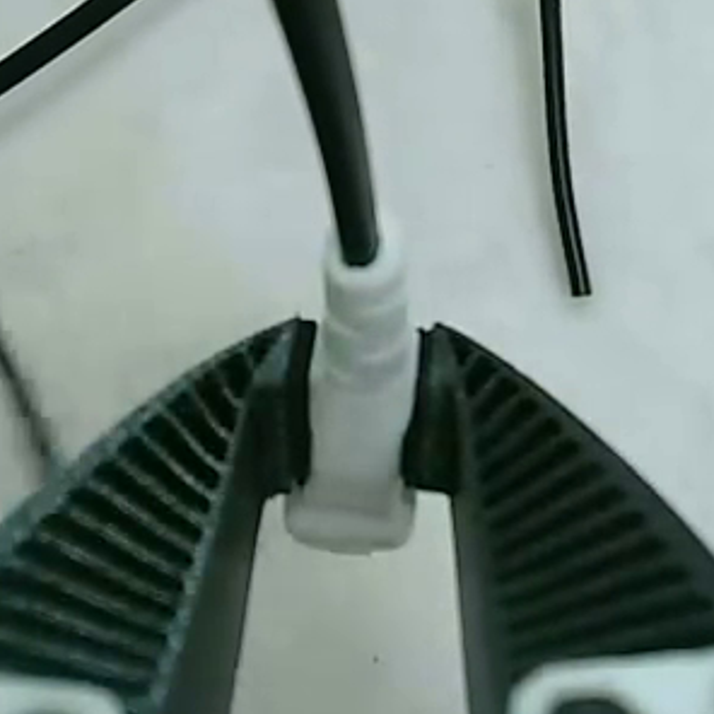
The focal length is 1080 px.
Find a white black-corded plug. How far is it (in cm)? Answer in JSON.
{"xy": [350, 493], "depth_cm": 13.2}
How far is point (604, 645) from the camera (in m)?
0.085
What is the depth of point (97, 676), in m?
0.082
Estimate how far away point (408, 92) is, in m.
0.196
